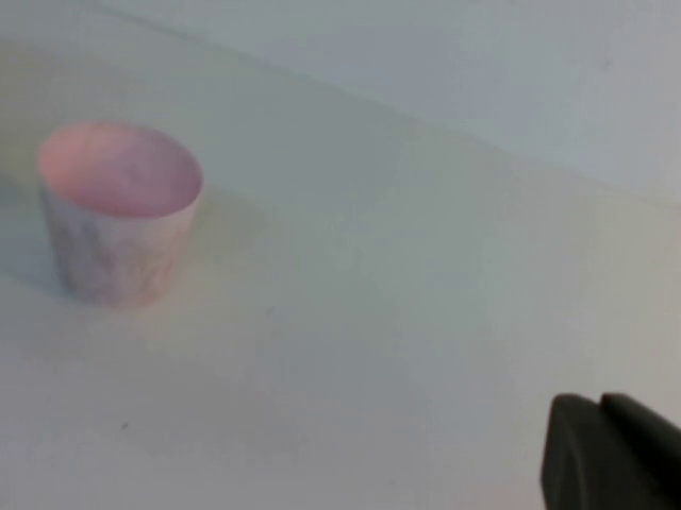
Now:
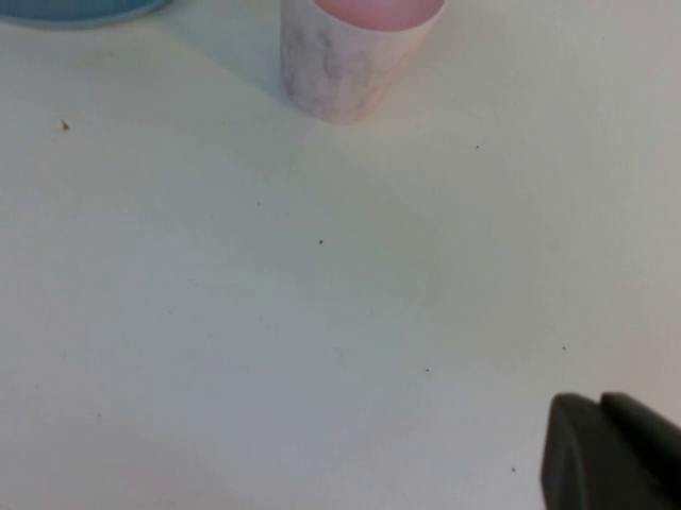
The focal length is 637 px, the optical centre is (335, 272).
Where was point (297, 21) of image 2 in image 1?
[61, 220]
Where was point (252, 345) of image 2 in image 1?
out of view
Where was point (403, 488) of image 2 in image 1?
out of view
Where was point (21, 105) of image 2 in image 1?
out of view
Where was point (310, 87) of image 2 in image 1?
[88, 278]
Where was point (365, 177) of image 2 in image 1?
[161, 356]
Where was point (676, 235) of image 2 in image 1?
[461, 356]
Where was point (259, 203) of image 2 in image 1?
[44, 403]
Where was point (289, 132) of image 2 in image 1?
[74, 325]
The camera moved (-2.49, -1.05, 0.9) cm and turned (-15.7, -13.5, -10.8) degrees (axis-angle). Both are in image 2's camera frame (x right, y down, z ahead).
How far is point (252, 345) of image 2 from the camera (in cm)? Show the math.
Match in image 1: out of view, so can't triangulate
Estimated depth ≈ 30.3 cm
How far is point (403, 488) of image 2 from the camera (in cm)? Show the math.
Match in image 1: out of view, so can't triangulate
Estimated depth ≈ 29.4 cm
